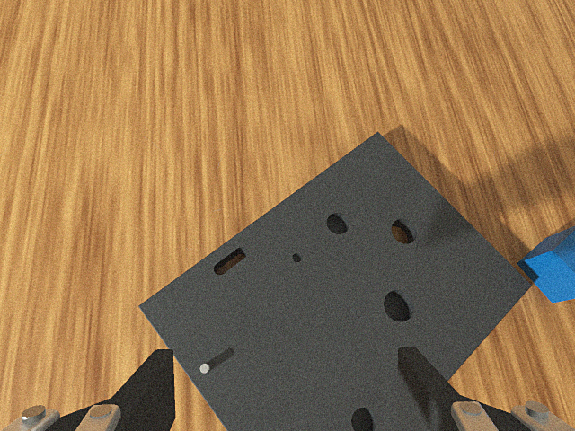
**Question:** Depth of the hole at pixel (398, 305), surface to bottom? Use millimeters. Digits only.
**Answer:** 13

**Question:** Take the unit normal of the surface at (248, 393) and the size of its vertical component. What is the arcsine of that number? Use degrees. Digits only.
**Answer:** 90

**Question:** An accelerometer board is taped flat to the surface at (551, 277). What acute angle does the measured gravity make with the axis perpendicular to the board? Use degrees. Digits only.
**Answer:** 90

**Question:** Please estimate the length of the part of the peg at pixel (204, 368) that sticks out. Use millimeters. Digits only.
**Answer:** 8

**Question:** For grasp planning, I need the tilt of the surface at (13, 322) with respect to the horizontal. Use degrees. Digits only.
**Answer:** 0

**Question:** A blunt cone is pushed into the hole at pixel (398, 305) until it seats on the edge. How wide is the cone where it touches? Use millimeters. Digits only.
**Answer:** 19

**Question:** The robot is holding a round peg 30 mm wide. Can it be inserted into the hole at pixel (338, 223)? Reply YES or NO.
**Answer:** NO.

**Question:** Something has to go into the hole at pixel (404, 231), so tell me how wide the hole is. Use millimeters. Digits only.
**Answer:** 17

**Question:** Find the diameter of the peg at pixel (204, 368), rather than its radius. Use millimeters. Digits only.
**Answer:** 5

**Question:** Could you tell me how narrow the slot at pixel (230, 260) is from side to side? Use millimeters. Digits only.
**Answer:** 7

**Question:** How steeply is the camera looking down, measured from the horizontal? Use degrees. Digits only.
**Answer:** 67

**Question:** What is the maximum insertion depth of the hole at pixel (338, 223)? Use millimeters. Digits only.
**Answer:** 9

